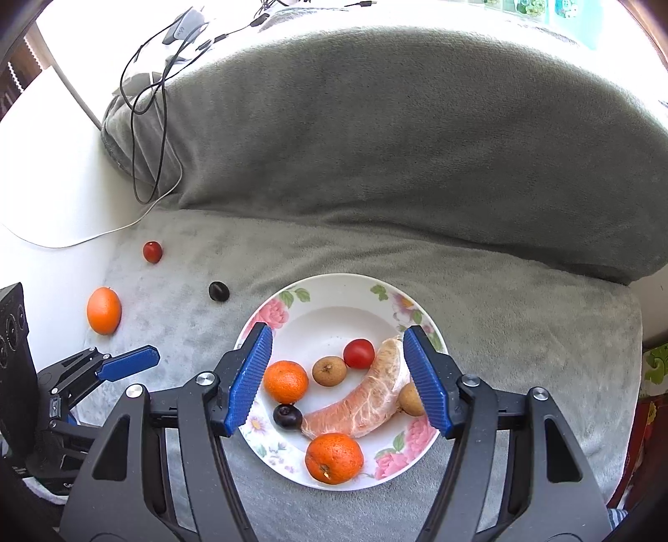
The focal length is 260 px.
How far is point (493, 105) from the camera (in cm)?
11.4
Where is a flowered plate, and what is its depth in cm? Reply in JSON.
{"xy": [334, 292], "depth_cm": 21.6}
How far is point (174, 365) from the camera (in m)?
0.24
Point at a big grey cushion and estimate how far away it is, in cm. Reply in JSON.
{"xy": [397, 146], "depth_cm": 17.7}
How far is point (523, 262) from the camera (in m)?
0.21
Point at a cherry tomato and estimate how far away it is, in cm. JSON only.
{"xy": [358, 354], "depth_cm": 18.9}
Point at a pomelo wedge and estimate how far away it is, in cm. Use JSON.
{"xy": [363, 406], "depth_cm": 16.8}
